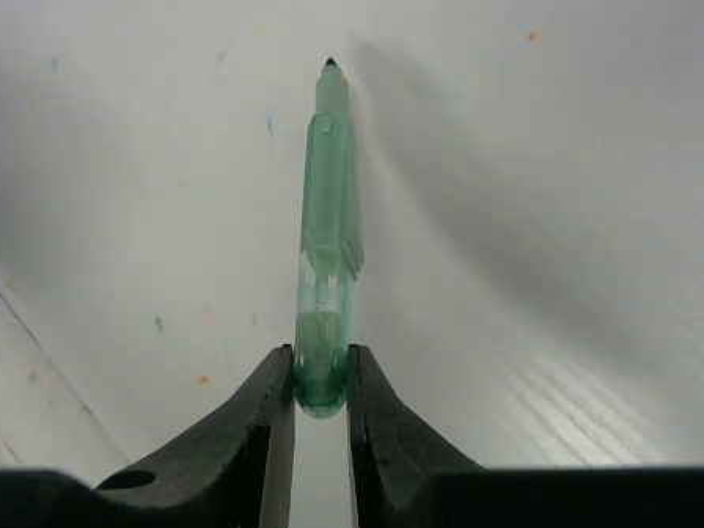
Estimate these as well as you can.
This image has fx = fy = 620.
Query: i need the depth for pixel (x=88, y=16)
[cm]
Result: 27.6 cm.
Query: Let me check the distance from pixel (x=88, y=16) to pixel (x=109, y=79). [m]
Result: 0.030 m.
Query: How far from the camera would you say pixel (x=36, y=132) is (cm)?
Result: 30.6 cm.
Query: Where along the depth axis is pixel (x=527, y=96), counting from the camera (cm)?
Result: 18.4 cm.
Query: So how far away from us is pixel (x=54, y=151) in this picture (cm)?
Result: 30.1 cm.
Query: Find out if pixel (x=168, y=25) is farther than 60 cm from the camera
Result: No.
